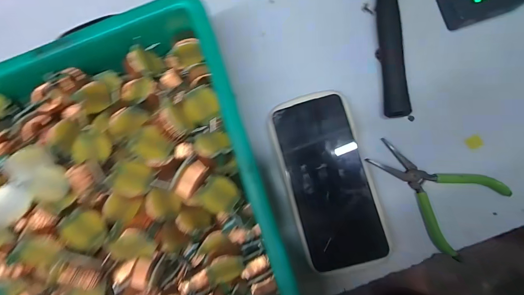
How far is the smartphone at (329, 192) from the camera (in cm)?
27.1
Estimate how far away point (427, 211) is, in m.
0.254
